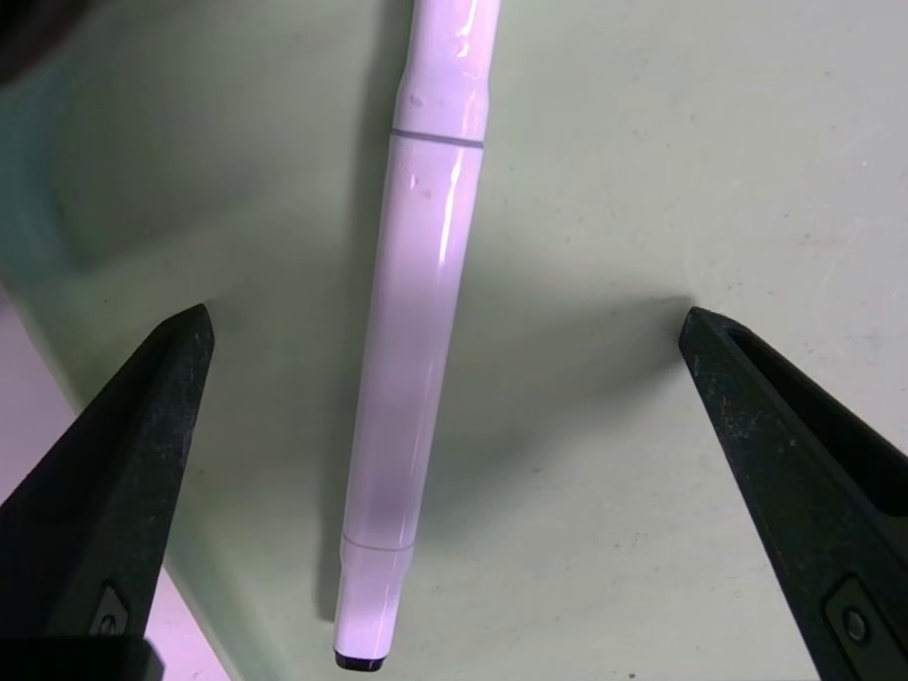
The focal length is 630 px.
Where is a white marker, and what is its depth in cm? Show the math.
Pixel: (415, 370)
Opposite edges: (367, 327), (450, 338)
Apparent size = sqrt((450 - 367)^2 + (338 - 327)^2) = 84 px
Actual size ≈ 1.6 cm
Distance = focal length * actual size / apparent size = 630 * 1.6 / 84 = 12.0 cm
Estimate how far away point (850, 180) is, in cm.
11.6
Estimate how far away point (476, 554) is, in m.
0.146
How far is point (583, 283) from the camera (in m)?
0.124
